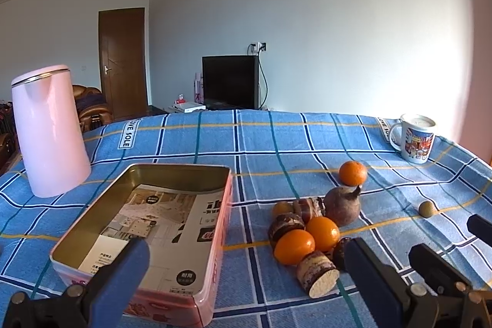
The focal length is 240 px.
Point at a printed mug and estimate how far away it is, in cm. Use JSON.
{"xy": [414, 144], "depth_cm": 42.9}
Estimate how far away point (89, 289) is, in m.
0.06
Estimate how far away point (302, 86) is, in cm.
152.1
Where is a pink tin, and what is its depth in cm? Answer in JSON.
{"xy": [182, 308], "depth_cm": 13.9}
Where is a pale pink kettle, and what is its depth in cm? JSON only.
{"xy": [56, 161], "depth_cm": 29.9}
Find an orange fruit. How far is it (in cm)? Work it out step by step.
Pixel: (296, 243)
Endpoints: (277, 260), (309, 233)
Size in the image = √((309 − 277)² + (260 − 233)²) = 42 px
Actual size ≈ 4.0 cm
Distance from the camera = focal length × actual size ÷ size in the image = 240 × 4.0 ÷ 42 = 22.9 cm
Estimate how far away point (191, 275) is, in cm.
20.1
